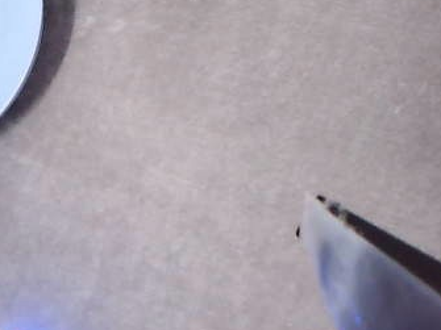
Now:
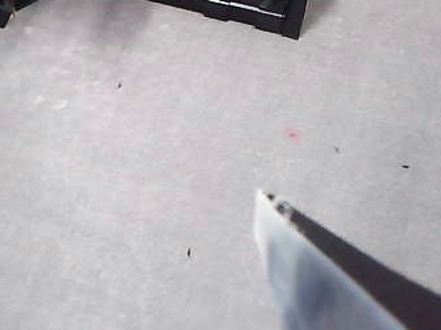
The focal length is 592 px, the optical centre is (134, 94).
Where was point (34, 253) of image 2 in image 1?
[99, 227]
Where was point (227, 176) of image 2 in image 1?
[351, 121]
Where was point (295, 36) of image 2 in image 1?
out of view
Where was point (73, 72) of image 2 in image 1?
out of view
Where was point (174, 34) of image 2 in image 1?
out of view
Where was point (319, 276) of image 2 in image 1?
on the gripper
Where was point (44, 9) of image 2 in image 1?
out of view
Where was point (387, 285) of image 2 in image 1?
on the gripper
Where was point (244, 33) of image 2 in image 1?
out of view
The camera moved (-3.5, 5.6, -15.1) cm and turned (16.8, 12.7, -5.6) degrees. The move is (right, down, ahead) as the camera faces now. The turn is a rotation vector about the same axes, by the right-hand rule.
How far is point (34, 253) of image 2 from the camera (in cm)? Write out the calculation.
Same point in image 1: (99, 227)
Lens distortion: small
Corrected for the turn = (99, 227) rotated by (-16.8, -12.7, 5.6) degrees = (-75, 428)
Disparity in y = 428 - 253 = 175 px
Pixels from centre = 428 - 94 = 334 px
Depth = (focal length * move down - pixels from centre * move ahead) / disparity = (592 * 5.6 - 334 * (-15.1)) / 175 = (3315.2 - (-5043.4)) / 175 = 8358.6 / 175 = 47.8 cm
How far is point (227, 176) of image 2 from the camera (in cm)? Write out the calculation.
Same point in image 1: (351, 121)
Lens distortion: small
Corrected for the turn = (351, 121) rotated by (-16.8, -12.7, 5.6) degrees = (207, 312)
Disparity in y = 312 - 176 = 136 px
Pixels from centre = 312 - 94 = 218 px
Depth = (focal length * move down - pixels from centre * move ahead) / disparity = (592 * 5.6 - 218 * (-15.1)) / 136 = (3315.2 - (-3291.8)) / 136 = 6607 / 136 = 48.6 cm
